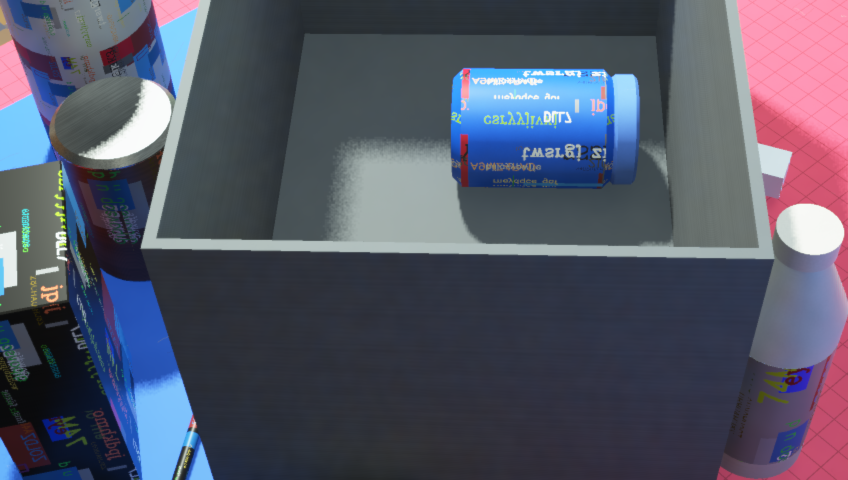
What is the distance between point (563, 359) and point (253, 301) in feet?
0.463

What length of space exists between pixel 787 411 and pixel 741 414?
2.4cm

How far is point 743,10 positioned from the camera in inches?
38.21

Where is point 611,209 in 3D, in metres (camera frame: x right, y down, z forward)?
(0.118, -0.019, 0.850)

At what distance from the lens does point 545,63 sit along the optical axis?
36.88 inches

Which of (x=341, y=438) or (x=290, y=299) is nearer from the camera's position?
(x=290, y=299)

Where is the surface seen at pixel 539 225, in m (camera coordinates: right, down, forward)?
(0.072, -0.009, 0.844)

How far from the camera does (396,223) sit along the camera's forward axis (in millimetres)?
849

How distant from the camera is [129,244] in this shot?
0.797m

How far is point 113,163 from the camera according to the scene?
2.449 ft

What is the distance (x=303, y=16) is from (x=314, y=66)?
0.127ft

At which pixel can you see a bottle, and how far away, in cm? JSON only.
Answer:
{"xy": [789, 345], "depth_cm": 63.5}

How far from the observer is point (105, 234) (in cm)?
79.4

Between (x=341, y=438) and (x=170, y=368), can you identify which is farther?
(x=170, y=368)

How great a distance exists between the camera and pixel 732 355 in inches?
23.57

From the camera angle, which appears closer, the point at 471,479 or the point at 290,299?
the point at 290,299

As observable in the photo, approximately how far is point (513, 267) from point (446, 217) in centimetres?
29.5

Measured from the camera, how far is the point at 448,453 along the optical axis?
26.65 inches
